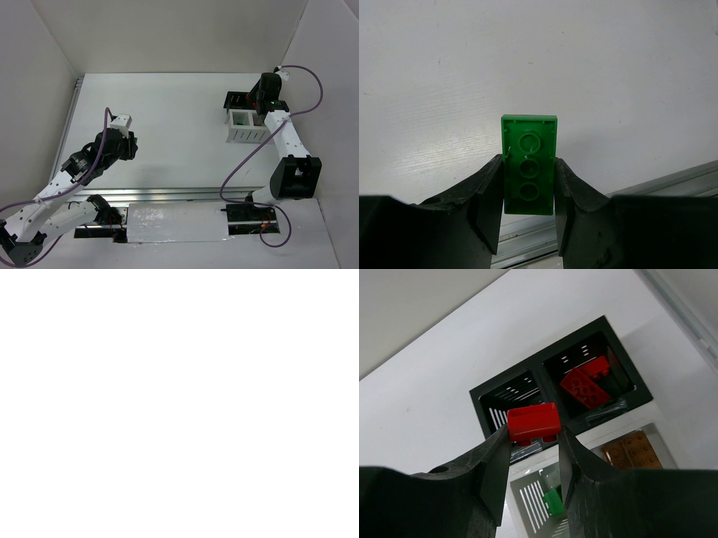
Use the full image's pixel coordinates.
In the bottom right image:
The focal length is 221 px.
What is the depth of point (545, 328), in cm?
41.1
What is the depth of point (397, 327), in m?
0.465
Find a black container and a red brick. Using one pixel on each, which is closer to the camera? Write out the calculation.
Black container: at (541, 378), depth: about 25.6 cm
Red brick: at (532, 421), depth: about 14.0 cm
Compare the depths: 14.0 < 25.6
Closer to the camera: red brick
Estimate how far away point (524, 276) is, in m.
0.444
